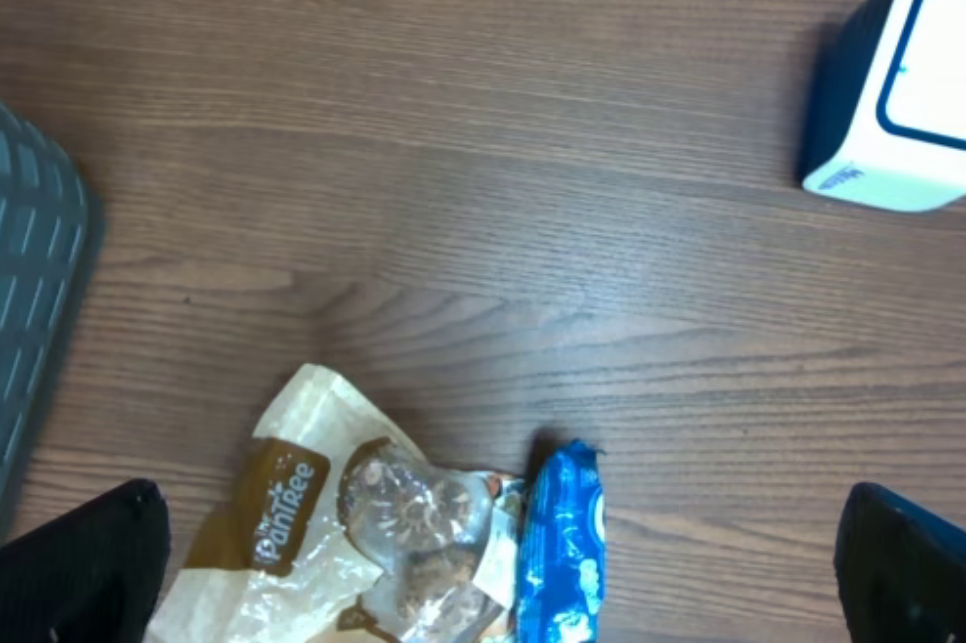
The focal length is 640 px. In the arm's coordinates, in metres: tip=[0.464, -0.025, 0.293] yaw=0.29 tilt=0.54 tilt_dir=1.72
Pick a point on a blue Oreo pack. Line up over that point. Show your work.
Blue Oreo pack: pixel (562, 542)
Going straight down, the gripper lands at: (451, 384)
Offset right in the picture ≈ 0.062 m
Offset up in the picture ≈ -0.084 m
Picture right, in the arm's axes = (cos(yaw), sin(yaw)) = (cos(0.29), sin(0.29)) = (0.958, 0.286)
Picture up, in the arm's axes = (-sin(yaw), cos(yaw)) = (-0.286, 0.958)
Move = offset right × picture right + offset up × picture up = 0.062 × (0.958, 0.286) + (-0.084) × (-0.286, 0.958) = (0.083, -0.063) m
Target = tip + move = (0.464, -0.025) + (0.083, -0.063) = (0.547, -0.088) m
Length of the move = √(0.083² + (-0.063)²) = 0.104 m
Lined up before the move (within 0.02 m)? 0.104 ≥ 0.02, so no
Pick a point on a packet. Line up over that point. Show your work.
Packet: pixel (354, 552)
Going straight down, the gripper lands at: (451, 384)
Offset right in the picture ≈ -0.053 m
Offset up in the picture ≈ -0.090 m
Picture right, in the arm's axes = (cos(yaw), sin(yaw)) = (cos(0.29), sin(0.29)) = (0.958, 0.286)
Picture up, in the arm's axes = (-sin(yaw), cos(yaw)) = (-0.286, 0.958)
Move = offset right × picture right + offset up × picture up = -0.053 × (0.958, 0.286) + (-0.090) × (-0.286, 0.958) = (-0.025, -0.101) m
Target = tip + move = (0.464, -0.025) + (-0.025, -0.101) = (0.439, -0.126) m
Length of the move = √((-0.025)² + (-0.101)²) = 0.104 m
Lined up before the move (within 0.02 m)? 0.104 ≥ 0.02, so no
